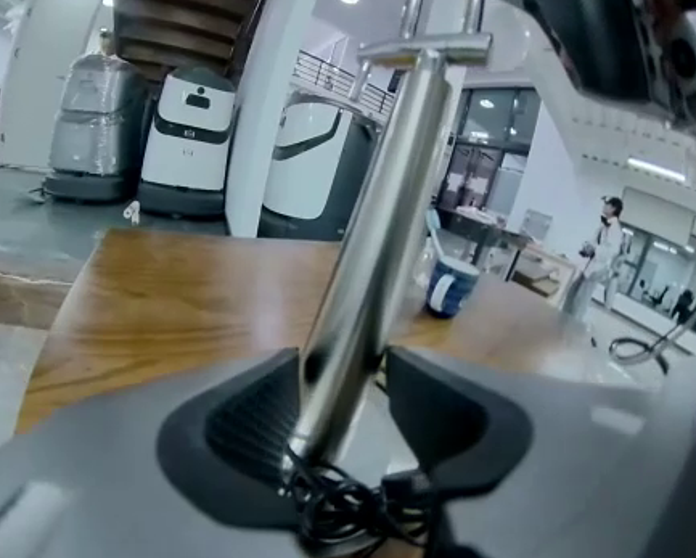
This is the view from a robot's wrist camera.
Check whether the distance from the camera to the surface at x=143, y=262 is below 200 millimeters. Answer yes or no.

no

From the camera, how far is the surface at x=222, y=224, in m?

1.609

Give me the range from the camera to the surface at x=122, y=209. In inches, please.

51.2

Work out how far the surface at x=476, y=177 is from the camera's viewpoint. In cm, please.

554.5

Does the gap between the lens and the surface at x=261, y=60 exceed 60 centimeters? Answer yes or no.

yes

